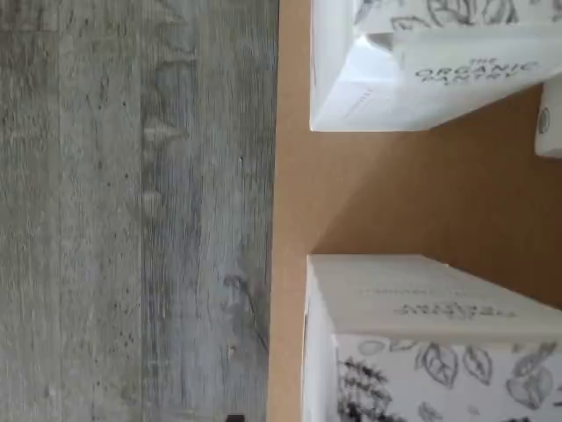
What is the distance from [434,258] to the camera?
301 millimetres

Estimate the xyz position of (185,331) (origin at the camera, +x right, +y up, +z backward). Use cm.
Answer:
(-7.2, -7.8, -37.4)

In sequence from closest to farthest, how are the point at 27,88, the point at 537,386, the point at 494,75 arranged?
the point at 537,386 → the point at 494,75 → the point at 27,88

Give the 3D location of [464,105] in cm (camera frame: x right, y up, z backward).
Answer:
(6.5, 4.2, -19.5)

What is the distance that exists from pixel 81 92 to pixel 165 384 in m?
0.21

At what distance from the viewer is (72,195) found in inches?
14.37

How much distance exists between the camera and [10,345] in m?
0.37

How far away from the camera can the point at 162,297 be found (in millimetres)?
372

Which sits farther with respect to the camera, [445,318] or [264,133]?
[264,133]

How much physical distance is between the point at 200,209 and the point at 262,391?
0.449ft

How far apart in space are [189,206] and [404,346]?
0.27 m

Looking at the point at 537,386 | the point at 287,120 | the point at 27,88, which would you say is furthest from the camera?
the point at 27,88

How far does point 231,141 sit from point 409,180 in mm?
132

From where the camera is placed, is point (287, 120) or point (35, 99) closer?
point (287, 120)

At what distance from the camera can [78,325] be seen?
37.0 cm

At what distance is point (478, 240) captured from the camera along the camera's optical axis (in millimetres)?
300

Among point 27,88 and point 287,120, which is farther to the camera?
point 27,88

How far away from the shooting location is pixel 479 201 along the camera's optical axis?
11.77 inches

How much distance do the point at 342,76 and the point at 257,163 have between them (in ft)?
0.72

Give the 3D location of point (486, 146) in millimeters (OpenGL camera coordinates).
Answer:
(110, 41, -297)

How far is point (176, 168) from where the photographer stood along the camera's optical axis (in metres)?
0.37

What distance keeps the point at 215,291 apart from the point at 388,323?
260mm

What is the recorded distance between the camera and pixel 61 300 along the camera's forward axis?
1.209 ft
